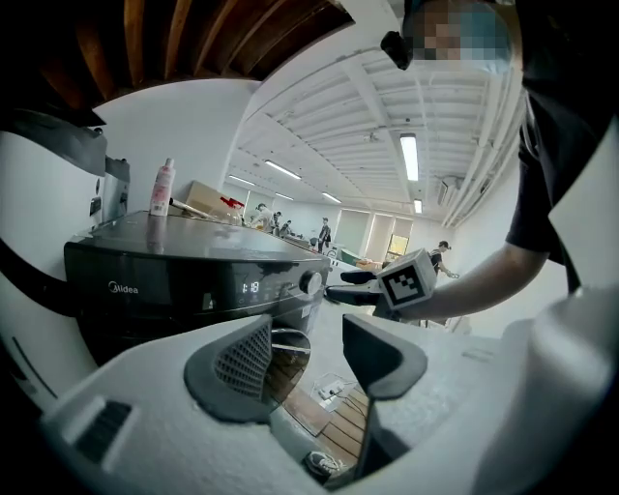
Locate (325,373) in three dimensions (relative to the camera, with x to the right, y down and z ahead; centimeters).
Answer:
(13.9, 119.9, 108.3)

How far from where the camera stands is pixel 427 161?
1.949 meters

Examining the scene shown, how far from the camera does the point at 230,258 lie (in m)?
0.221

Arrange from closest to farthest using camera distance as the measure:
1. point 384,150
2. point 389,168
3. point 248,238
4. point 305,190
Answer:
point 248,238 → point 384,150 → point 389,168 → point 305,190

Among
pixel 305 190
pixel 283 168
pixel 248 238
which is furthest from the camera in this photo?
pixel 305 190

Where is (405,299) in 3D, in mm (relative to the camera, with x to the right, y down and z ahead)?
(145, 84, 191)

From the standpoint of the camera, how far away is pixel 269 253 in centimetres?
32.2

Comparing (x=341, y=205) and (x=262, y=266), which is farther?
(x=341, y=205)

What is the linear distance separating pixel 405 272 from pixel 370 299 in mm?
79

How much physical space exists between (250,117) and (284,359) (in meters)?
2.807

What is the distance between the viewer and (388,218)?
15.664ft

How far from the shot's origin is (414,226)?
175.40 inches

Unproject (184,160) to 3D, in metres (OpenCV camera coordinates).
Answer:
(-1.190, -0.785, 1.013)

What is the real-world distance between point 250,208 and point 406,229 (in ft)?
20.125

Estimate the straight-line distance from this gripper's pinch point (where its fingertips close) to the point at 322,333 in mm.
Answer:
1918

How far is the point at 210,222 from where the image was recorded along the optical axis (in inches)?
22.50

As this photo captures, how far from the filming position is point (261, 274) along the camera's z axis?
267mm

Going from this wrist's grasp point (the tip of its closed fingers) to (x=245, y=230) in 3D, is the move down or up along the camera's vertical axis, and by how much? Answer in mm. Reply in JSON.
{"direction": "up", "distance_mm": 114}

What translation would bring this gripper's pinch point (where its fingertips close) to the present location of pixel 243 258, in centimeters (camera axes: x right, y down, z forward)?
(-12.4, -2.8, 12.9)

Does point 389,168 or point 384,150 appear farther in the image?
point 389,168

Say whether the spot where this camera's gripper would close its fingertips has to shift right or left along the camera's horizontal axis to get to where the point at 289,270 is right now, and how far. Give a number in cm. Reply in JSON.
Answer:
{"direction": "left", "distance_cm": 5.5}

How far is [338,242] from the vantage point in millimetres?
5337

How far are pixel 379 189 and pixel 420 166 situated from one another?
68.56 inches

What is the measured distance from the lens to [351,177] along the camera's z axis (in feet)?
12.497

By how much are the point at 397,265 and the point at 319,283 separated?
252mm

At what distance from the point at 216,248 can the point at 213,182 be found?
4.975ft

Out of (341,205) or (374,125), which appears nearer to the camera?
(374,125)
